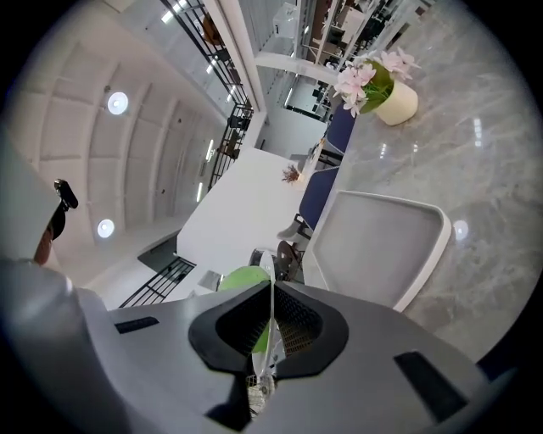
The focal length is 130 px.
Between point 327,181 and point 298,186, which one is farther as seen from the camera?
point 298,186

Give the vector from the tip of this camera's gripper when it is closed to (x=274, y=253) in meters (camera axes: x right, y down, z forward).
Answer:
(0.062, 0.893, 3.411)

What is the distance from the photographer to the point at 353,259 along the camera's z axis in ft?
0.89

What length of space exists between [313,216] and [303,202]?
116 millimetres

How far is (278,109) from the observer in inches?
184.18

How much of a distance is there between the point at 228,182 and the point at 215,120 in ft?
17.43

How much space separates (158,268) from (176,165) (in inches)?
185.08

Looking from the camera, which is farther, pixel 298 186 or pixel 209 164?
pixel 209 164

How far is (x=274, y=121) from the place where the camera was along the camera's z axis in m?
4.81

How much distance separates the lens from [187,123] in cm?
446.9

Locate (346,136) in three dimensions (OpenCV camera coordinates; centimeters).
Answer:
(39.4, -44.5, 55.6)

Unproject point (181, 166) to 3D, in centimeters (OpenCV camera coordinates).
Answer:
(-456.0, -266.7, 540.8)

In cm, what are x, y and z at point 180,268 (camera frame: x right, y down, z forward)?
(-325.1, 172.9, 379.0)

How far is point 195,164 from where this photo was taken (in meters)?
6.17

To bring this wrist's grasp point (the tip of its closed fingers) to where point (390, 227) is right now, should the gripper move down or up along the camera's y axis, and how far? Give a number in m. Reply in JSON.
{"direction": "up", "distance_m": 0.038}

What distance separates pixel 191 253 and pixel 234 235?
184.7cm

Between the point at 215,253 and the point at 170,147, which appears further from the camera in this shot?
the point at 170,147

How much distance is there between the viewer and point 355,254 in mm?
272

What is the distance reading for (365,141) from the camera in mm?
367

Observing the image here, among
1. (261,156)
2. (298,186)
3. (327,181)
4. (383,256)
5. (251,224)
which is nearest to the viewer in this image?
(383,256)

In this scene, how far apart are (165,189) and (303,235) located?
22.238 feet

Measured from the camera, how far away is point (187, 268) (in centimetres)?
393.1

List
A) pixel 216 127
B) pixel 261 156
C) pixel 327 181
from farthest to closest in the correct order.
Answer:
1. pixel 216 127
2. pixel 261 156
3. pixel 327 181

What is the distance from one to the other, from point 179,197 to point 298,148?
257.11 inches

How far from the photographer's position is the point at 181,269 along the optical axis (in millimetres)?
3805

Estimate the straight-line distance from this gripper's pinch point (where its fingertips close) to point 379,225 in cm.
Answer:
26.1

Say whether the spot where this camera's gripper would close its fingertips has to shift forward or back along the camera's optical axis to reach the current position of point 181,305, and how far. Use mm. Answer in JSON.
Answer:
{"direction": "back", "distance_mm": 44}
